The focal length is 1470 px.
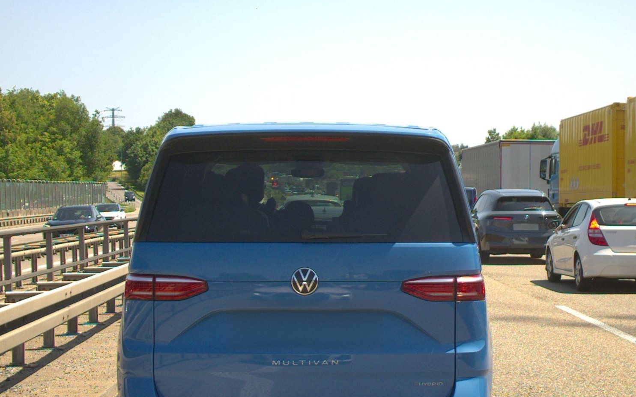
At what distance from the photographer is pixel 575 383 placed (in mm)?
11868

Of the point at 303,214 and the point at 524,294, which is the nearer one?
the point at 303,214

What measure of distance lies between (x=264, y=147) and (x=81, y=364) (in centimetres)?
583

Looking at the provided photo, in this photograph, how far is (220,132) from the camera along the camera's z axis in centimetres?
761

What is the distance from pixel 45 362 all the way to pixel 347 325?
19.7ft

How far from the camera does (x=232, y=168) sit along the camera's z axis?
7051 millimetres

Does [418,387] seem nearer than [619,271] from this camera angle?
Yes

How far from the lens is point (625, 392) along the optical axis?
11385 mm

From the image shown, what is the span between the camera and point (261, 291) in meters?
6.94

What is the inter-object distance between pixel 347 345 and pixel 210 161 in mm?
1104

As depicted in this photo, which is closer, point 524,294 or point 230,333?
point 230,333

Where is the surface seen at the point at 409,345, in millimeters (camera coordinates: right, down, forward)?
(436, 701, 7007)

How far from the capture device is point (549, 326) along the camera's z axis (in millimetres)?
17038

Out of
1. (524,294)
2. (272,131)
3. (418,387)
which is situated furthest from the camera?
(524,294)

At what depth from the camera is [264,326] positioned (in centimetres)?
699

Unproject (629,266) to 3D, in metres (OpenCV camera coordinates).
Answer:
(4.79, 1.04, 22.51)

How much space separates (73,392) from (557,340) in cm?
634

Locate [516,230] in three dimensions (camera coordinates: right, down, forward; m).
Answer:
(4.41, 0.71, 32.62)

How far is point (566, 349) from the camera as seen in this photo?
569 inches

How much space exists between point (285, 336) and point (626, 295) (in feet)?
53.0

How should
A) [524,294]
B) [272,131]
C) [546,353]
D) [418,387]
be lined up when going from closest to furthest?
[418,387] → [272,131] → [546,353] → [524,294]

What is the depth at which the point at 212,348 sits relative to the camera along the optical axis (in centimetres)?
701

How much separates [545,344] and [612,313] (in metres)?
4.28
